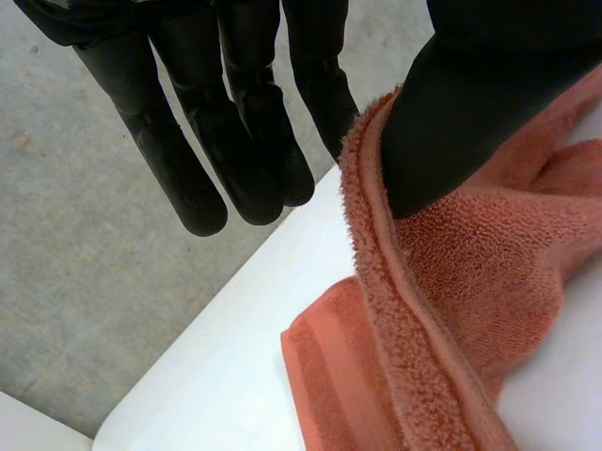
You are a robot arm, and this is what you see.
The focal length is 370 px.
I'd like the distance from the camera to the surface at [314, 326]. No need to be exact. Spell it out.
Forty-one centimetres.

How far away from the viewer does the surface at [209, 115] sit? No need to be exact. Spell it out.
Twelve centimetres.

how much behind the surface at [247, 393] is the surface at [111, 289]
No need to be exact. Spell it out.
Twenty-two centimetres.

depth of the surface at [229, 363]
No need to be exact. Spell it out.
Fifty centimetres.

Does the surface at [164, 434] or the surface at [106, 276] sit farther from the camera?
The surface at [106, 276].

